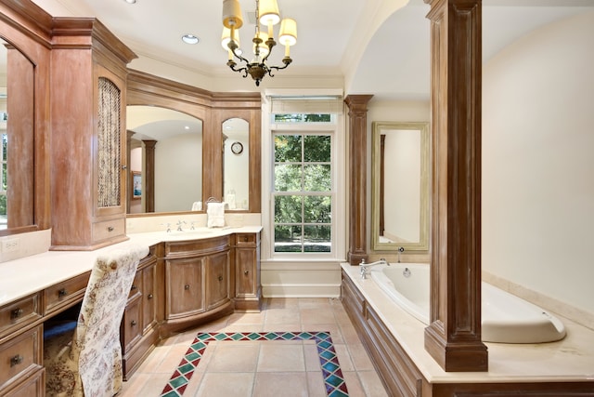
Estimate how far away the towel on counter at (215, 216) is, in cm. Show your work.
Edges: (215, 202), (215, 227)
Physical span ≈ 30.5 cm
Span in the image = 227 - 202 = 25 px
Focal length ≈ 290 px
Depth = focal length × physical span / span in the image = 290 × 30.5 / 25 = 353.8 cm
